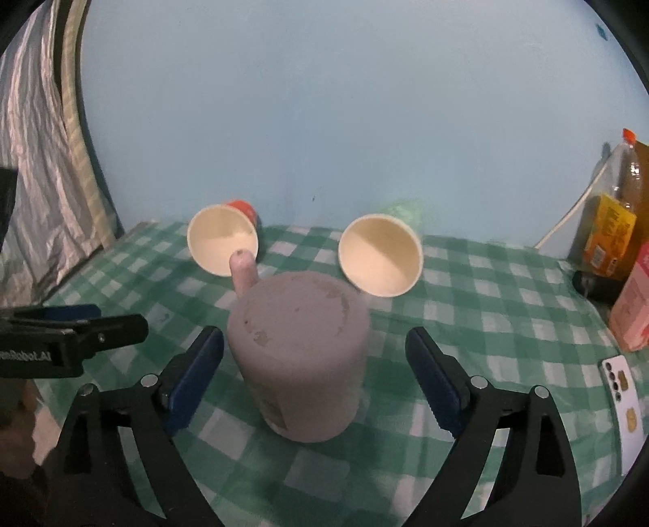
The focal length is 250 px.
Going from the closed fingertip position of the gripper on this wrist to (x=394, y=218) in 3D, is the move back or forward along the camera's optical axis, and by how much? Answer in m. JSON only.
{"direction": "forward", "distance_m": 0.082}

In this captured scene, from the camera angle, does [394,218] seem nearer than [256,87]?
Yes

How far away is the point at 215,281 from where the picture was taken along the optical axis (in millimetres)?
286

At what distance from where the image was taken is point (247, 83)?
28.3cm

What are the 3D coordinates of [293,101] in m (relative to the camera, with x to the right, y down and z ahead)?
(-0.029, -0.220, 0.289)

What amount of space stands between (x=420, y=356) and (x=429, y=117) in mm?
296

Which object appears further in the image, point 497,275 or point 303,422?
point 497,275

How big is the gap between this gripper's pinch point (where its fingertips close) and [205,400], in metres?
0.12

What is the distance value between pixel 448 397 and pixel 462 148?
316mm

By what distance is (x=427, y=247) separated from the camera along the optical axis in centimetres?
32.8

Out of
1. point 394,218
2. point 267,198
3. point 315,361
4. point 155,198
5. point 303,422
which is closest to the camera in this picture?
point 315,361

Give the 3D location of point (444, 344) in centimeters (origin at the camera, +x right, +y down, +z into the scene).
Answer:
(11.6, 7.3, 19.7)

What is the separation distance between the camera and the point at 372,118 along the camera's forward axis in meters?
0.28

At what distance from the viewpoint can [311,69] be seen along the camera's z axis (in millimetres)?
257

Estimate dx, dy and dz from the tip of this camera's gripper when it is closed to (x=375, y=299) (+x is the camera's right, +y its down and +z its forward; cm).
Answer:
(6.1, 0.0, 12.3)

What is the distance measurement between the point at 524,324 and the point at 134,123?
0.71 meters

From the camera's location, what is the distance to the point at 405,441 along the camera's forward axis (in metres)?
0.13

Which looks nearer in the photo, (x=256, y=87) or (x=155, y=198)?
(x=256, y=87)

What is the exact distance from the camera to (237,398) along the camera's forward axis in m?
0.17

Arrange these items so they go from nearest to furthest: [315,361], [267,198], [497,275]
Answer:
[315,361]
[497,275]
[267,198]

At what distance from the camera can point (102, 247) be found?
1.490 ft

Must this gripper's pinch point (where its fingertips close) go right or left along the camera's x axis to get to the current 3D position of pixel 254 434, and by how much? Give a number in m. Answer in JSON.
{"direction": "left", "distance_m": 0.043}

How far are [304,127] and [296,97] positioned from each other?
0.05 m

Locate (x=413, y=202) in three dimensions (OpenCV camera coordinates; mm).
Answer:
(138, -86, 327)

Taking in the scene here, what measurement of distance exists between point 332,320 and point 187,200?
0.43m

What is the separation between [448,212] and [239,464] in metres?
0.38

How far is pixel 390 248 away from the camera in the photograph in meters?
0.29
